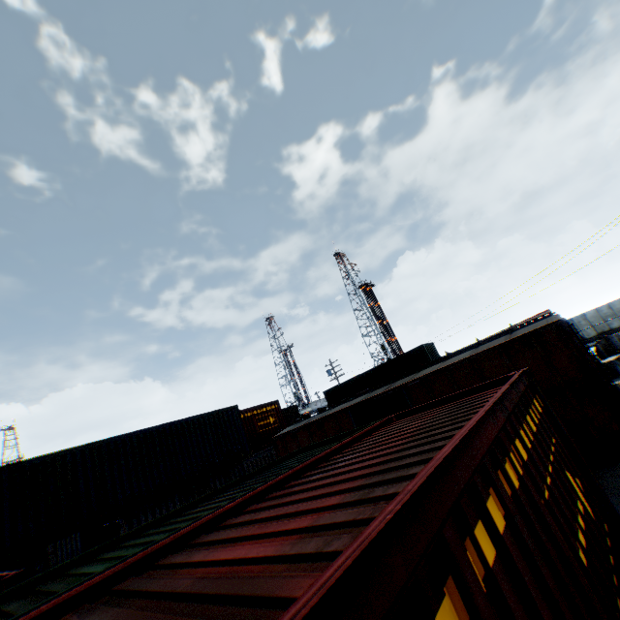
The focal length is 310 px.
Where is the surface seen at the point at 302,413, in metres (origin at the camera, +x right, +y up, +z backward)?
(-1.78, -25.25, -75.88)

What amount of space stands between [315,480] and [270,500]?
1.66 feet

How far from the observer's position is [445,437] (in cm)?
279

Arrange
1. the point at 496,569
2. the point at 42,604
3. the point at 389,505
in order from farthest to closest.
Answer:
the point at 42,604 → the point at 496,569 → the point at 389,505

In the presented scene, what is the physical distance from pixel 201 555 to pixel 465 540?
177cm

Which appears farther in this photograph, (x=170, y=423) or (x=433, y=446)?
(x=170, y=423)

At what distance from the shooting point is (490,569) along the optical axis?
4.97 feet

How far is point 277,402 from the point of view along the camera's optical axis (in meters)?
24.0

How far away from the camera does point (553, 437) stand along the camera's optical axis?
12.9 feet

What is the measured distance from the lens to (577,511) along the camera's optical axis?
10.1 ft

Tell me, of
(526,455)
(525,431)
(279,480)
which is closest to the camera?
(526,455)

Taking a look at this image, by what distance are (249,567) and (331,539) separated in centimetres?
52

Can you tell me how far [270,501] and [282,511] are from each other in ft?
2.23

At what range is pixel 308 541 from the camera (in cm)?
163

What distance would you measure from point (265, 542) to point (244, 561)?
0.23 m

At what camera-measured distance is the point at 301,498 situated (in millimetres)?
2686

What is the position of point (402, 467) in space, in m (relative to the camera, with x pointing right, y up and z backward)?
(0.72, -1.22, -2.41)

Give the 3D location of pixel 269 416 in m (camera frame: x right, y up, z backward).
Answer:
(-2.97, -7.84, -22.91)

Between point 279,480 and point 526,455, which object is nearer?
point 526,455

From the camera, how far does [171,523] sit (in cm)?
455

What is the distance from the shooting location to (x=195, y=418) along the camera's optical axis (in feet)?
53.4

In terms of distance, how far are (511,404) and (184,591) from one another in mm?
3231

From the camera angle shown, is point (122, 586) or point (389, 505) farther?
point (122, 586)
